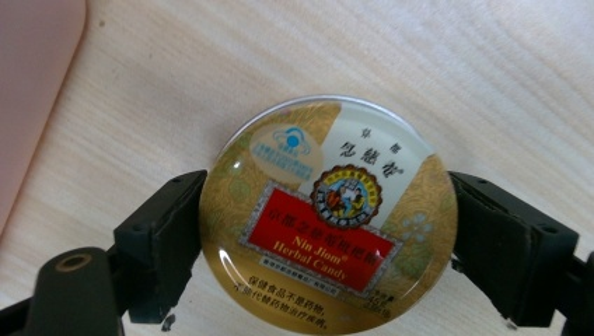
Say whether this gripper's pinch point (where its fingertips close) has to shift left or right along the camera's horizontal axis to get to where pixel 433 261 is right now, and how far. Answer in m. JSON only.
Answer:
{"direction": "right", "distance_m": 0.024}

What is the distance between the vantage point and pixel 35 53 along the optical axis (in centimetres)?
9.2

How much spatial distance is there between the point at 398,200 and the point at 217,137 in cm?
6.0

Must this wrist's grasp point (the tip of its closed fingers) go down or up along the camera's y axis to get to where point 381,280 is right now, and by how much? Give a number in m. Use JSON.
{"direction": "down", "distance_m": 0.025}

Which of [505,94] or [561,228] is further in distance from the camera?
[505,94]

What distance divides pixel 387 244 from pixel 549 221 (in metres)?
0.035

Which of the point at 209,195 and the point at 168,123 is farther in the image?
the point at 168,123

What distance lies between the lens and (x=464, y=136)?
9.7 cm

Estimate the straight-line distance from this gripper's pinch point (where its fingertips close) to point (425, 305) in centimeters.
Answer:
6.2

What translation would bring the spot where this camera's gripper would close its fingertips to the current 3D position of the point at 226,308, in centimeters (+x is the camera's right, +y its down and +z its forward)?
(-3.7, 5.0, 0.8)

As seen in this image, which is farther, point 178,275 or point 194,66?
point 194,66

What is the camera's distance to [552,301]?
2.48 inches

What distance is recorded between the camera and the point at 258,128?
65 mm

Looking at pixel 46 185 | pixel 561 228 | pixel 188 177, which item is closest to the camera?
pixel 561 228

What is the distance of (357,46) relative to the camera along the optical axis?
9.1 cm

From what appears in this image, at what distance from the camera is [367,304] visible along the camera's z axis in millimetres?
86

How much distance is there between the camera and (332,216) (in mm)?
79

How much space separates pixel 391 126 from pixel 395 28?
4.2cm

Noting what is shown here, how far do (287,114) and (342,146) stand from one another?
0.53 inches

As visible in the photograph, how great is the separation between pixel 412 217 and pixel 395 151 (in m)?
0.016

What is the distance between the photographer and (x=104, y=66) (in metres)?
0.095

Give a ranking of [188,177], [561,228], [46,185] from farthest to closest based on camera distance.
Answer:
[46,185], [188,177], [561,228]

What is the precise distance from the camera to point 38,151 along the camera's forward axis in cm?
10.4

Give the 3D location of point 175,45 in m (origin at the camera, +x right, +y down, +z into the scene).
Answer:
(-0.037, -0.037, 0.093)

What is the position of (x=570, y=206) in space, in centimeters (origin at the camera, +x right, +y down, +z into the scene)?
(9.2, 1.3, 10.2)

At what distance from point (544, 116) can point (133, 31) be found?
0.424 feet

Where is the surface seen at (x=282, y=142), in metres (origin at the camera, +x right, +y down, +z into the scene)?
(-0.003, -0.005, 0.065)
